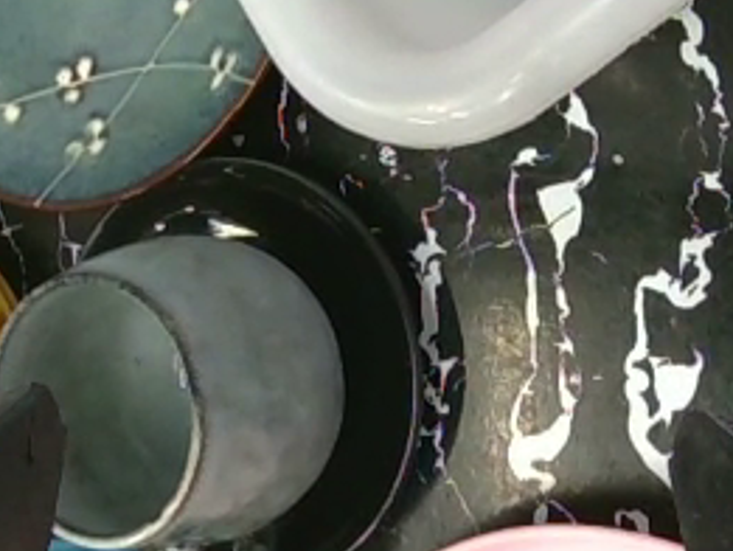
Is it the spot at x=360, y=515 or the spot at x=220, y=496 that's closer to the camera? Tell me briefly.
The spot at x=220, y=496, by the look of it.

In this picture, how far from the camera is the spot at x=481, y=215? Answer in a sentence.
It's about 0.349 meters away.

Do you think the spot at x=234, y=178 or the spot at x=675, y=105 is closer to the camera? Answer in a sentence.
The spot at x=675, y=105 is nearer the lens.

